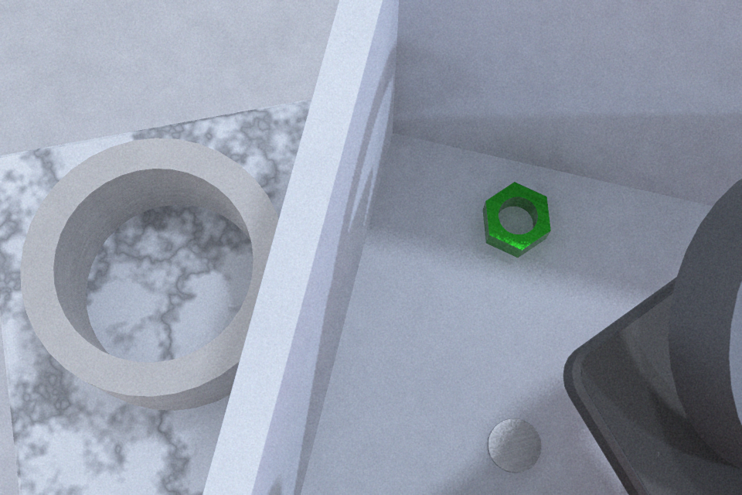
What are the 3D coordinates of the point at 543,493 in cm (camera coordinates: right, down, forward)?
(6.9, 9.8, 43.2)

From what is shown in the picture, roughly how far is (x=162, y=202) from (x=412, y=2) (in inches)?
6.33

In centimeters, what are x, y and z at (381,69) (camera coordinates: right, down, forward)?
(0.3, -5.8, 34.9)

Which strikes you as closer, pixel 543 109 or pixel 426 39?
pixel 426 39

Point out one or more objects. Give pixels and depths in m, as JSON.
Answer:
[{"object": "coin", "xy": [514, 445], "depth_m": 0.435}]

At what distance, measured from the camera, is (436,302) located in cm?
45.2

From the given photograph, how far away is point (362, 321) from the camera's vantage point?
0.450 metres

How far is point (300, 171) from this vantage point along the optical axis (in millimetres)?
291

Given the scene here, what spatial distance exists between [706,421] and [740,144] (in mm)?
143

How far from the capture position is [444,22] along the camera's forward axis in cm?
36.0

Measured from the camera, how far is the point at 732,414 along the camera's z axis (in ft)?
0.907

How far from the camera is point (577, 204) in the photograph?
18.22 inches

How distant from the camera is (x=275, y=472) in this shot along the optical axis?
31.5cm

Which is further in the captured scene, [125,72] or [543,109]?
[125,72]

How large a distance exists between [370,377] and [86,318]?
121 mm

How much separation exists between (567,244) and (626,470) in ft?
0.565

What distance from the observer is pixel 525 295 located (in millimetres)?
453

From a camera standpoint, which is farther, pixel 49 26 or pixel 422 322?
pixel 49 26
